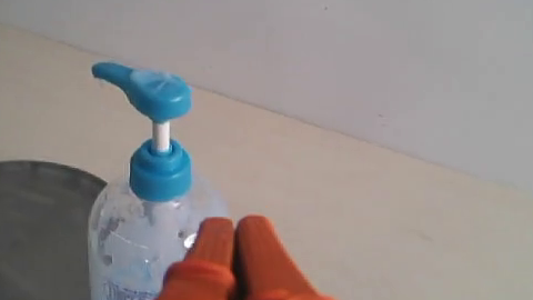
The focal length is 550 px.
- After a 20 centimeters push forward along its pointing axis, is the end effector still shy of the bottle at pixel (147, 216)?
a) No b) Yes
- a
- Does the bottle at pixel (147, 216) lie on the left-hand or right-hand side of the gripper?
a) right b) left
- b
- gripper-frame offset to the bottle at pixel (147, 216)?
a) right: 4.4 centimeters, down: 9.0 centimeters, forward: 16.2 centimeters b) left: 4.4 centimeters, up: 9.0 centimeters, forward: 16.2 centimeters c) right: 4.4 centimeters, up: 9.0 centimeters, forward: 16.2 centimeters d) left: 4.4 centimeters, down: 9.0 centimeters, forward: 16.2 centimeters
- d
